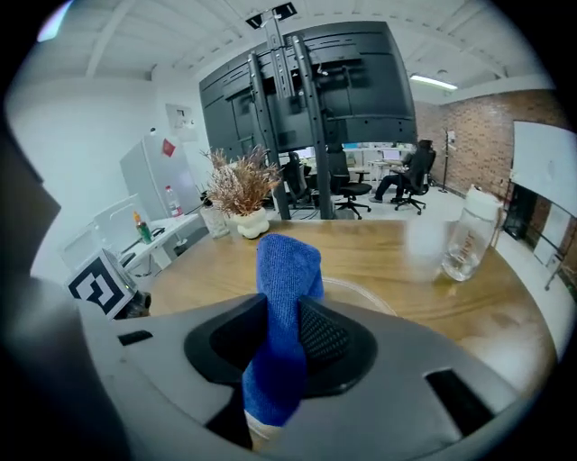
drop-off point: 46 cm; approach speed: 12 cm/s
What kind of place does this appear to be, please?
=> An office or workshop
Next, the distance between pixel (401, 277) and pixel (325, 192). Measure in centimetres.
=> approximately 43.6 centimetres
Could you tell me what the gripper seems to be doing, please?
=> Holding a blue cloth over the table
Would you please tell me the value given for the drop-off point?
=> 46 cm
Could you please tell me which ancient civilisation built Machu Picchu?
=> The Inca
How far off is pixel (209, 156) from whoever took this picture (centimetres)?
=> approximately 32.4 centimetres
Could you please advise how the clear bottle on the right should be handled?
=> Grip it gently and keep it upright
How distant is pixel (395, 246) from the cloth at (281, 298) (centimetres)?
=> approximately 32.2 centimetres
